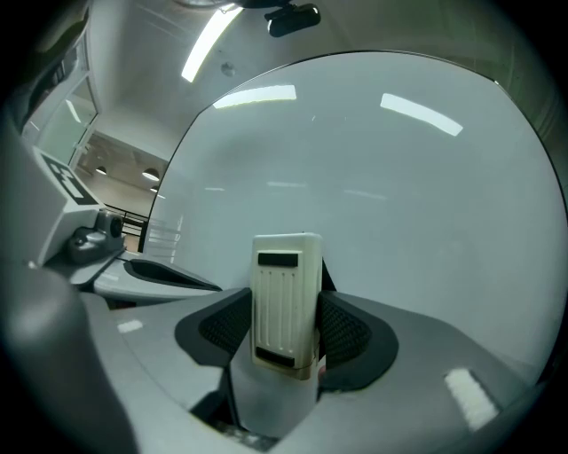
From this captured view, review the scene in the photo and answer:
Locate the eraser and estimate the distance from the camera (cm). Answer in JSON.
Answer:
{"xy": [286, 297], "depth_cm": 8.3}

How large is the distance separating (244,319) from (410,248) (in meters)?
0.154

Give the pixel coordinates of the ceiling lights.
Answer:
(205, 40)

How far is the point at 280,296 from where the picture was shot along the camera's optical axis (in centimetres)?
8.4

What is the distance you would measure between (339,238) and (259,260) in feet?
0.265

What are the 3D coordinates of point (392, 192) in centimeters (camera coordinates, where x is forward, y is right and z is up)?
(11.4, 10.9, 3.3)

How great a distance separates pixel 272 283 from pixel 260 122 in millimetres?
290

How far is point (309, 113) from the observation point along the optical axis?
0.608ft

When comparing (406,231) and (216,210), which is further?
(216,210)

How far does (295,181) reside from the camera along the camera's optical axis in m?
0.163

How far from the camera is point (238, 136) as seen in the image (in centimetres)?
25.1

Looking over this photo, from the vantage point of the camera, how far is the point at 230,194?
0.209 metres

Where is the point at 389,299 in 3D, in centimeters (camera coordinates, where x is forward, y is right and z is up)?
(9.6, 9.5, -6.8)

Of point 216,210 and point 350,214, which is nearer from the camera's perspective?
point 350,214

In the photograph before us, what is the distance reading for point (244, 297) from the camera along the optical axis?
8.5 cm

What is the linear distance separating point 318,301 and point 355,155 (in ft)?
0.517

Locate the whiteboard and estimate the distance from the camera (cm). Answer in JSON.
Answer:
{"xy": [400, 195], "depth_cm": 11.0}

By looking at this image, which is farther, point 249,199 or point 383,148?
point 249,199

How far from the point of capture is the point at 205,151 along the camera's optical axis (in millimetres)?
305

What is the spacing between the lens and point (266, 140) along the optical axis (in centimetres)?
20.7
